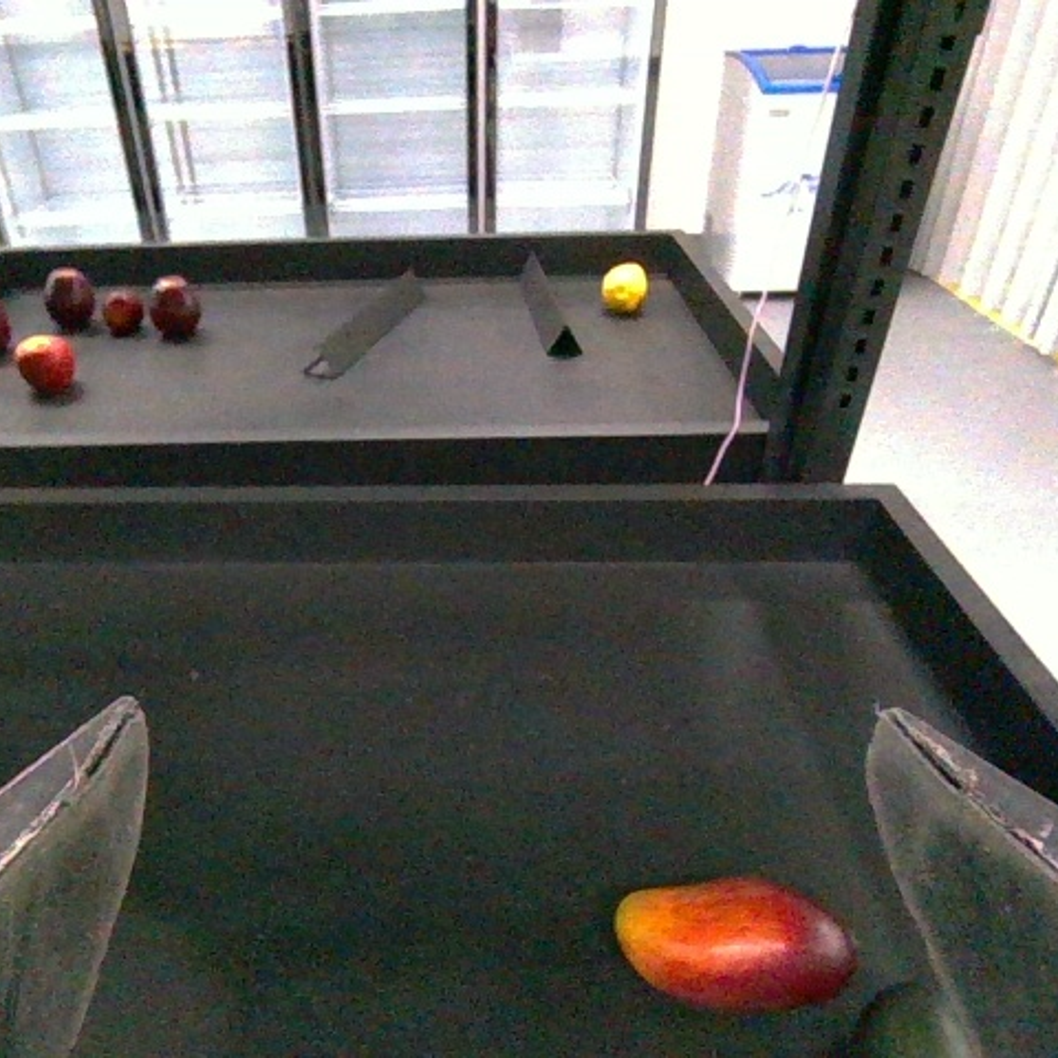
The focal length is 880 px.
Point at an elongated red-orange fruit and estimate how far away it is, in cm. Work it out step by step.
Position in the image: (735, 940)
Opposite edges: (735, 878), (735, 1012)
Size in the image = 1012 - 878 = 134 px
True size ≈ 6.9 cm
Distance = focal length · true size / size in the image = 880 · 6.9 / 134 = 45.3 cm
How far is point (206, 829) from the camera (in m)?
0.581
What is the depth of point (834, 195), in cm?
71.1
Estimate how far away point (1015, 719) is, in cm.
59.6
